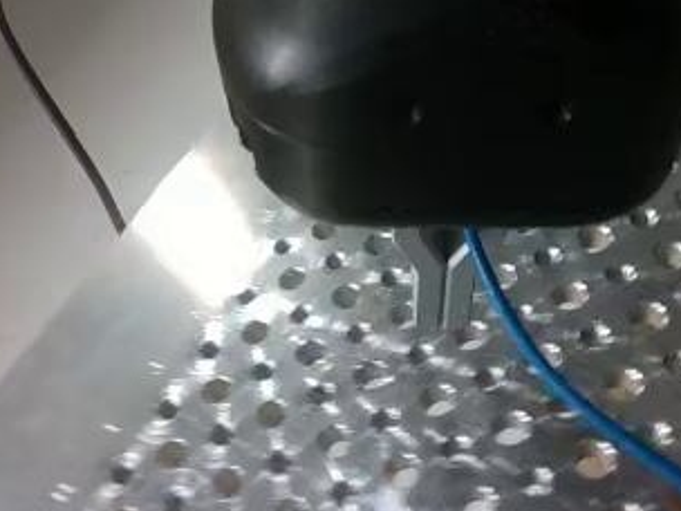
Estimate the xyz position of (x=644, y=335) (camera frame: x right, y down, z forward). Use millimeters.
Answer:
(76, 20, 166)

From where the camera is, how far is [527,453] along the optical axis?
0.157 meters

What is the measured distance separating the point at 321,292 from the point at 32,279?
1225 mm

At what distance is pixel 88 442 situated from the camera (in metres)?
0.197

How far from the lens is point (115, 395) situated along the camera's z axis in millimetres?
205

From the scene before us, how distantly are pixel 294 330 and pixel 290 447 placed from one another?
3.6cm

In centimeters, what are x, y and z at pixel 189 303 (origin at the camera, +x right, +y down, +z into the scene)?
(-4.7, 1.5, 21.8)

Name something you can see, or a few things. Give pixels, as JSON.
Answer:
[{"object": "blue cable", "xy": [547, 379]}]

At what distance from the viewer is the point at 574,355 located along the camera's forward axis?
168 mm

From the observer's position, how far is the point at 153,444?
0.624 ft

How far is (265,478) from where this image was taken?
174 mm

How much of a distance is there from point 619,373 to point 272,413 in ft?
0.298

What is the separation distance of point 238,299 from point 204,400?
1.33 inches

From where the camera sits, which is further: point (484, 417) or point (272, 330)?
point (272, 330)

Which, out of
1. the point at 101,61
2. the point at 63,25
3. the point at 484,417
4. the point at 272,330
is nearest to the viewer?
the point at 484,417

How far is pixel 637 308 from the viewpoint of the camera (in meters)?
0.171

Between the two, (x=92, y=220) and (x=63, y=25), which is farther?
(x=63, y=25)

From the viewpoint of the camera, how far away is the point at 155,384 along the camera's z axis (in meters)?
0.203
